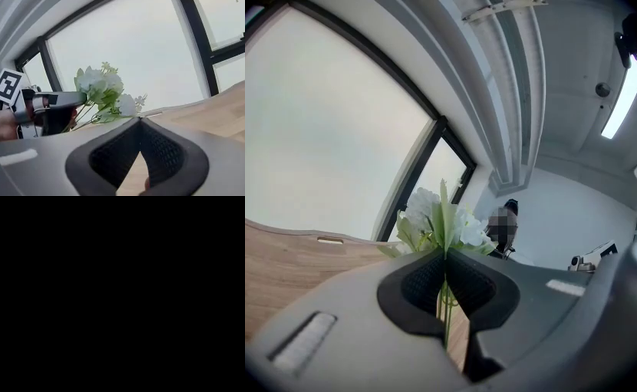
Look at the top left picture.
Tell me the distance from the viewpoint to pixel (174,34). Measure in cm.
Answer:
roughly 81.0cm
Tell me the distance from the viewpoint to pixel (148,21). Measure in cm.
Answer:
roughly 83.6cm
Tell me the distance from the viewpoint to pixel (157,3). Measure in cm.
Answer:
roughly 73.6cm
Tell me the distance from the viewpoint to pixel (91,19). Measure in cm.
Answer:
roughly 99.6cm
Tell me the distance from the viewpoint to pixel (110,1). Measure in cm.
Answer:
roughly 85.8cm
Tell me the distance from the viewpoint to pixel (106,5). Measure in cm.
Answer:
roughly 88.4cm
